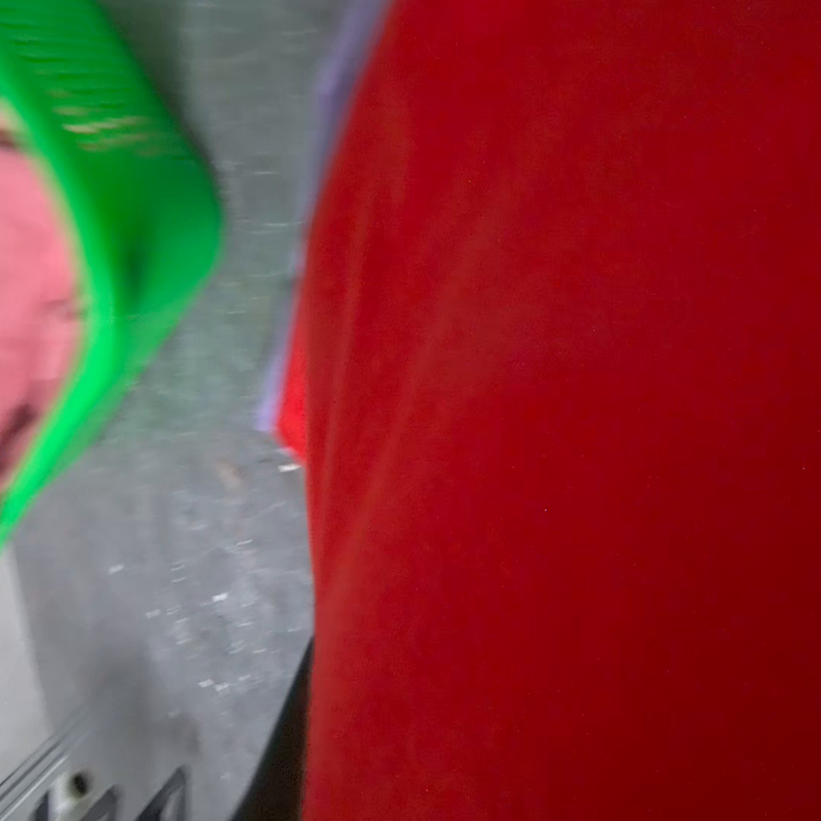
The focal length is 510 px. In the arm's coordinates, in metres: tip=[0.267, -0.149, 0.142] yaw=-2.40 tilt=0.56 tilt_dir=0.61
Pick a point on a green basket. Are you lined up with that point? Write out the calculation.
Green basket: at (107, 147)
Spot straight below the gripper: (549, 383)
Offset right in the picture ≈ -0.154 m
Offset up in the picture ≈ 0.080 m
Picture right, in the arm's axes = (cos(yaw), sin(yaw)) = (cos(-2.40), sin(-2.40)) = (-0.737, -0.675)
Picture up, in the arm's axes = (-sin(yaw), cos(yaw)) = (0.675, -0.737)
Move = offset right * picture right + offset up * picture up = -0.154 * (-0.737, -0.675) + 0.080 * (0.675, -0.737) = (0.167, 0.045) m
Goal = tip + move = (0.267, -0.149) + (0.167, 0.045) = (0.434, -0.104) m
Length of the move = sqrt(0.167^2 + 0.045^2) = 0.173 m
Lined up (within 0.02 m)? 0.173 >= 0.02, so no
